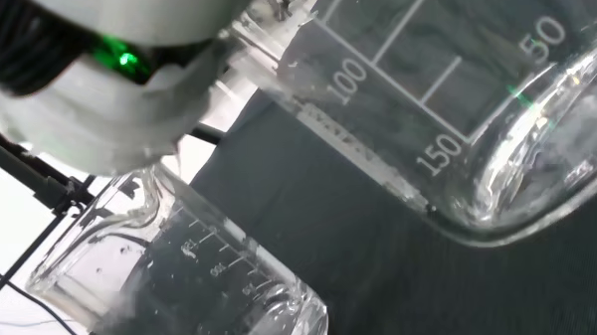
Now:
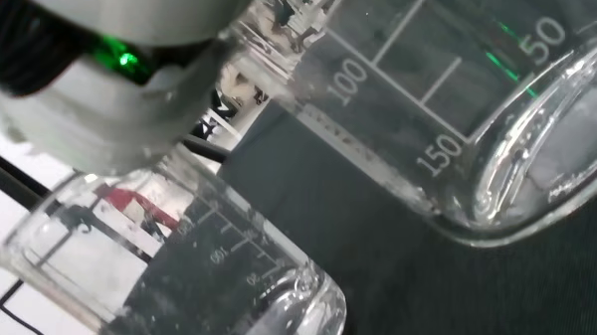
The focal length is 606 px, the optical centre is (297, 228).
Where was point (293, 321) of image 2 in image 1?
[285, 328]
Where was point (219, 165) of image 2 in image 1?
[214, 147]
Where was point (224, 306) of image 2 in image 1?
[223, 320]
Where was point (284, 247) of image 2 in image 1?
[274, 266]
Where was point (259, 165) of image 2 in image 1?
[254, 153]
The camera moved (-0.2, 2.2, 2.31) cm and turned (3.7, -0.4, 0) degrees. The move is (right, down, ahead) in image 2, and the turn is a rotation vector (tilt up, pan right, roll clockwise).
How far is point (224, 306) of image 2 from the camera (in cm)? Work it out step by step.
In image 1: (223, 320)
Lens distortion: small
With the camera's turn undone = (223, 320) rotated by (-3.7, 0.4, 0) degrees = (226, 360)
Shift in y = 360 − 306 = 54 px
Pixels from centre = 360 − 228 = 132 px
Depth = (focal length × move down − pixels from centre × move ahead) ÷ shift = (606 × 2.2 − 132 × 2.31) ÷ 54 = (1333.2 − 304.92) ÷ 54 = 1028.28 ÷ 54 = 19.0 cm
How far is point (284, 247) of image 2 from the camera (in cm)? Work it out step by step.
In image 1: (274, 266)
Lens distortion: small
With the camera's turn undone = (274, 266) rotated by (-3.7, 0.4, 0) degrees = (278, 305)
Shift in y = 305 − 247 = 58 px
Pixels from centre = 305 − 228 = 77 px
Depth = (focal length × move down − pixels from centre × move ahead) ÷ shift = (606 × 2.2 − 77 × 2.31) ÷ 58 = (1333.2 − 177.87) ÷ 58 = 1155.33 ÷ 58 = 19.9 cm
